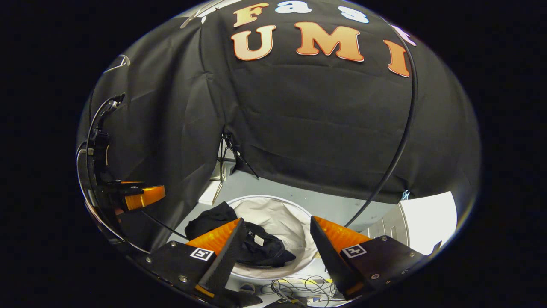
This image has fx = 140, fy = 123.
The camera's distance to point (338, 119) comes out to 67.6 cm.
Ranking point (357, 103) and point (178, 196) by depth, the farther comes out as point (178, 196).
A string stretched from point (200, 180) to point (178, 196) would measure 27.8 cm.
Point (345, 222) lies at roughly 83.5 cm from the camera.
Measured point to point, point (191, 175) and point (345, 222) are 132.0 cm apart.
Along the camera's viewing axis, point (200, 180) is 106.8 cm out.
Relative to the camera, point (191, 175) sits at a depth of 99.1 cm.
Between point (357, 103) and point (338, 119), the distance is 15.8 cm.
